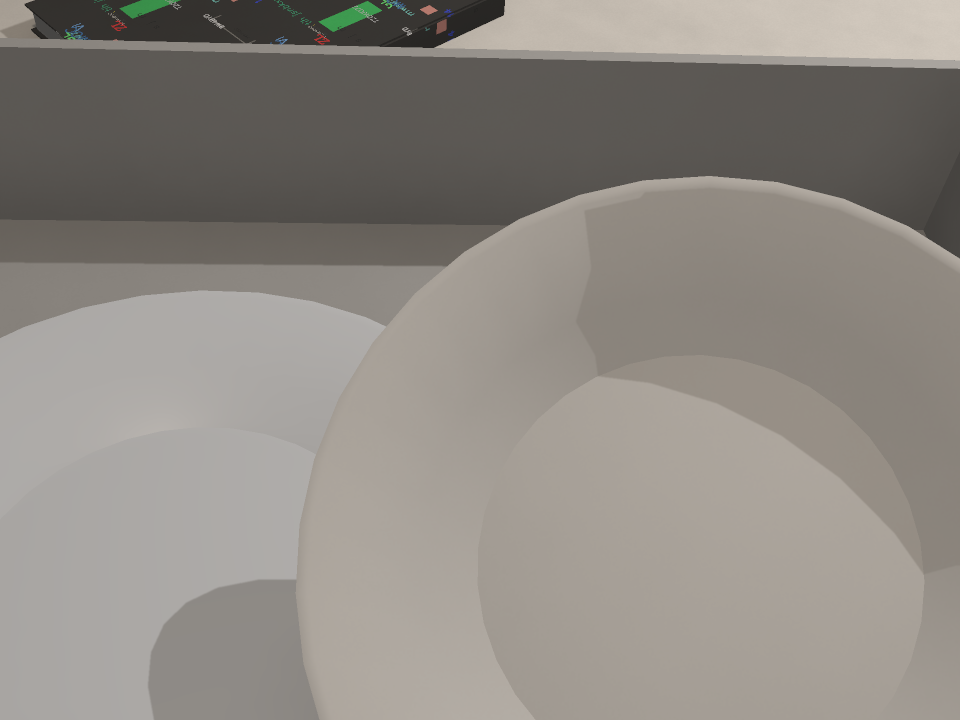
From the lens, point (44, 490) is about 12.9 in away.
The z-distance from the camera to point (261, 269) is 15.7 in.
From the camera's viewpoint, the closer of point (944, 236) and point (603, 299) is point (603, 299).
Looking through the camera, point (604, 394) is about 11.4 in away.
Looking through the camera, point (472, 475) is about 11.3 in away.
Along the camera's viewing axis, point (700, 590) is 10.7 in out.
